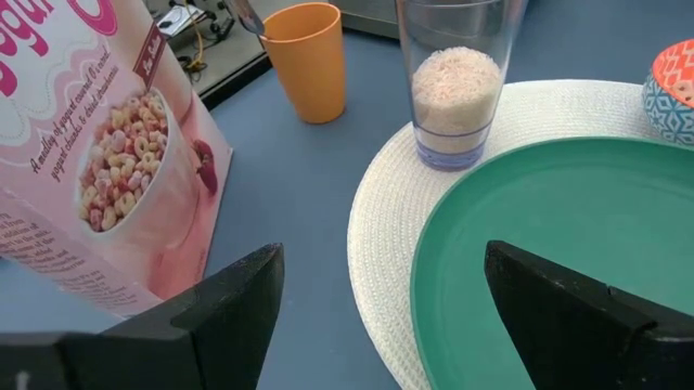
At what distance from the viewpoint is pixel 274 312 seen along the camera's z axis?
98mm

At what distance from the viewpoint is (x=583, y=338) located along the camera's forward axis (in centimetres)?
6.6

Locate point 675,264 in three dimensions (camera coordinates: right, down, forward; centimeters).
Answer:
(21.1, 4.2, 22.5)

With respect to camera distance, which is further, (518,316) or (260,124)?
(260,124)

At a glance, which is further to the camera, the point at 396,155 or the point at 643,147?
the point at 396,155

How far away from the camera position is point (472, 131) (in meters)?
0.282

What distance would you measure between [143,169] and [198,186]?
6.7cm

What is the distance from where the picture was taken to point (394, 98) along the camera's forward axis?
0.406 m

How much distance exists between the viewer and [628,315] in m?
0.060

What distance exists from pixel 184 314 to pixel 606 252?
0.889 ft

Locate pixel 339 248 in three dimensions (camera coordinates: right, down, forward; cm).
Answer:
(-0.8, 4.0, 28.4)

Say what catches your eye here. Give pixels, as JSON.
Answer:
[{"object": "plate", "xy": [564, 260]}]

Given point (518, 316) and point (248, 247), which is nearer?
point (518, 316)

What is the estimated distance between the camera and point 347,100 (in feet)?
1.369

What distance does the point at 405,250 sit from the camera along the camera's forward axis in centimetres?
27.3

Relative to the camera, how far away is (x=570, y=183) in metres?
0.268

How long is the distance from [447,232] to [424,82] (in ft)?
0.360

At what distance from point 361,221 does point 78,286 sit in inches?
7.72
